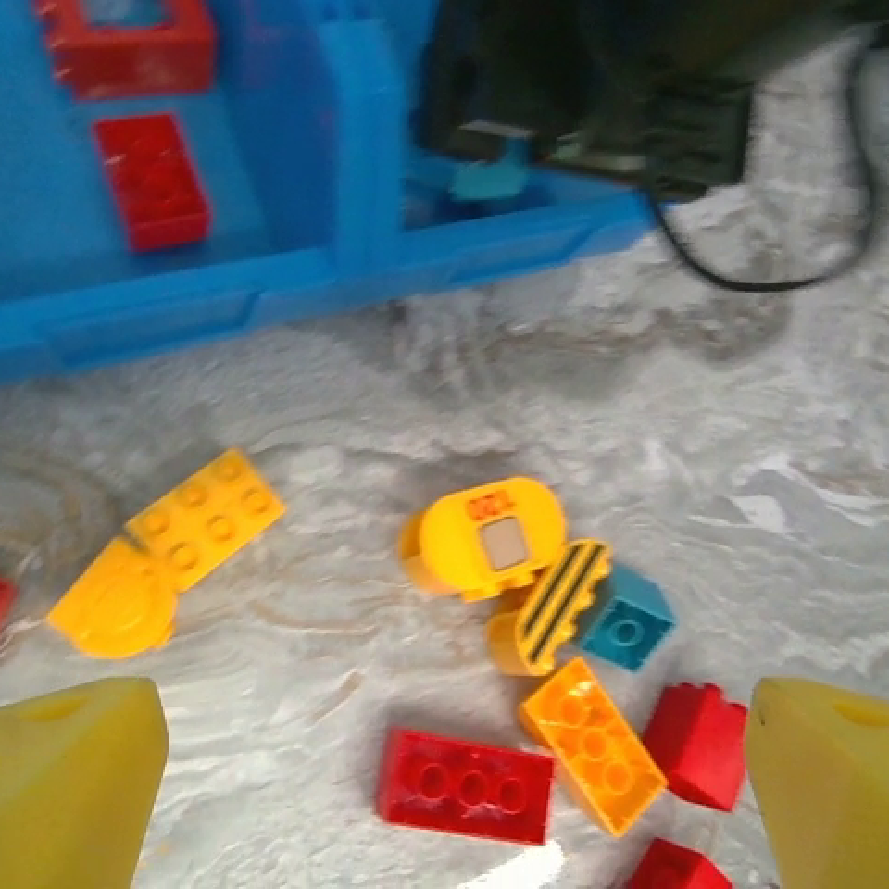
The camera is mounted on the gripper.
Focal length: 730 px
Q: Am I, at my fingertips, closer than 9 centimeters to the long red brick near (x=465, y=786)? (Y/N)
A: N
